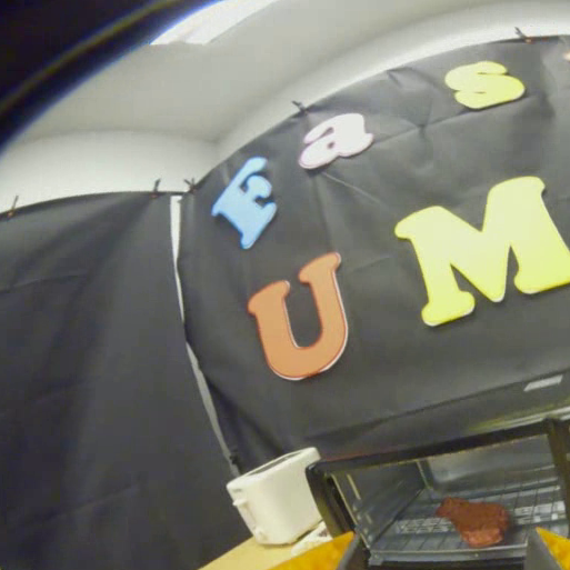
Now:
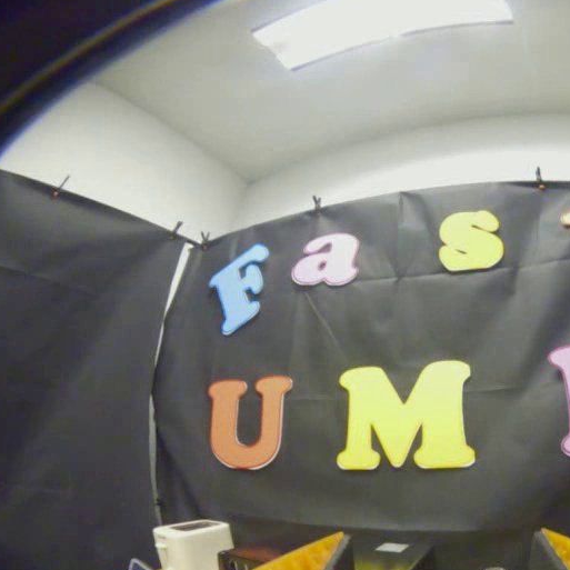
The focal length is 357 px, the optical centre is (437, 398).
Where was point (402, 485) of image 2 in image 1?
[511, 322]
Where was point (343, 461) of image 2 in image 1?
[431, 316]
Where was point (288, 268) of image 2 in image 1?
[293, 161]
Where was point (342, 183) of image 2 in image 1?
[318, 93]
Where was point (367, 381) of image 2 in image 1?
[428, 222]
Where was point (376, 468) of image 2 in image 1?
[472, 311]
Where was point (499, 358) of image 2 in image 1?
[569, 165]
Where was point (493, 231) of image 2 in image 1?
[503, 73]
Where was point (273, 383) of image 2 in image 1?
[319, 265]
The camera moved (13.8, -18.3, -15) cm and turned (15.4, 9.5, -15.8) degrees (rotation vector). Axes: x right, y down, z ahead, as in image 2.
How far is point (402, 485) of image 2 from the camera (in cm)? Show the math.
In image 1: (511, 322)
Lens distortion: too large to triangulate
Estimated depth ≈ 85.5 cm
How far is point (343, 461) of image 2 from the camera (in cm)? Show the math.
In image 1: (431, 316)
Lens distortion: too large to triangulate
Estimated depth ≈ 89.3 cm
